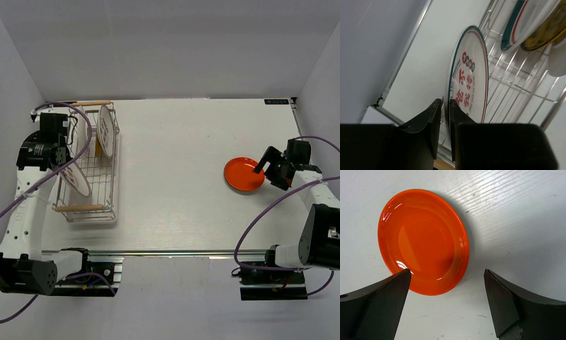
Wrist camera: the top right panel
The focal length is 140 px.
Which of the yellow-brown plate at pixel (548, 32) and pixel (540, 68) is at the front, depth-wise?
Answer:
yellow-brown plate at pixel (548, 32)
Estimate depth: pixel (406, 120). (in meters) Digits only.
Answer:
0.429
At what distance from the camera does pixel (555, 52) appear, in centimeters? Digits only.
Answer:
22.5
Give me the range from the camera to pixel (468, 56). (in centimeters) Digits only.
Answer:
21.2
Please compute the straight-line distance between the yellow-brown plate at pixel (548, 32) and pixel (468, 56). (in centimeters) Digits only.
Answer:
15.6
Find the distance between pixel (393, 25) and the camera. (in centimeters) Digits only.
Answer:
36.1
